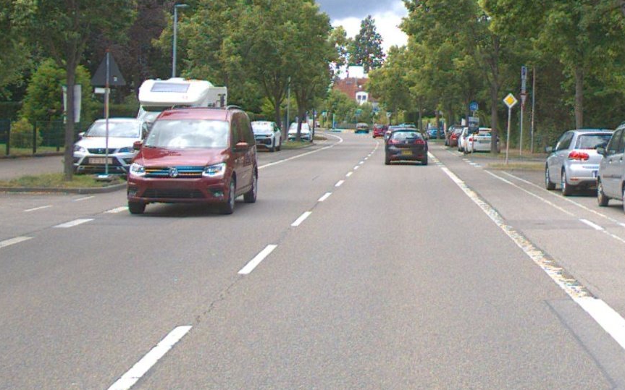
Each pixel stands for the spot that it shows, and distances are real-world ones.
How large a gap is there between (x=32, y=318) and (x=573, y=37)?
3365 cm

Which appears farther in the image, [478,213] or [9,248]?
[478,213]

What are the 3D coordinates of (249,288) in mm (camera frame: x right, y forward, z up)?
(-588, 11369, -841)

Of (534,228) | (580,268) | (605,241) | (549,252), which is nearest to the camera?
(580,268)

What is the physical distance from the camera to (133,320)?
378 inches

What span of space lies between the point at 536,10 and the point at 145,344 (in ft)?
112

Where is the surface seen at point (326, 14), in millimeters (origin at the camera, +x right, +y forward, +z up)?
(823, 72474, 10622)

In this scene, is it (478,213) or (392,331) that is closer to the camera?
(392,331)

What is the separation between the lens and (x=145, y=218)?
19810 mm

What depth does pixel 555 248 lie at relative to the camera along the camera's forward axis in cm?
1507

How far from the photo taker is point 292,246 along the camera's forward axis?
1535 cm

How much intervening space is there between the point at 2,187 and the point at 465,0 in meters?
31.7

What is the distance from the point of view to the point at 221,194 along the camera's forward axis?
68.2ft

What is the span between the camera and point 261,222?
1893cm

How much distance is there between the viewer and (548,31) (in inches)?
1820

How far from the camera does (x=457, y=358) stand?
7.85 meters

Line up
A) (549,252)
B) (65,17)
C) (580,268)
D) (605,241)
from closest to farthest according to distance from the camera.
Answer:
(580,268), (549,252), (605,241), (65,17)

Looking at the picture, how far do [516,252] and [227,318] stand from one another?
593cm

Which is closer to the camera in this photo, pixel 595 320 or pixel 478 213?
pixel 595 320

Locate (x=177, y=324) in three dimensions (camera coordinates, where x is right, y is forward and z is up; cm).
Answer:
(-103, 945, -96)

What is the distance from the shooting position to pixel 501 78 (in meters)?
67.3

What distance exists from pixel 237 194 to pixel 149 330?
11.9 metres

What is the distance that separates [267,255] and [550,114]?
53356 millimetres
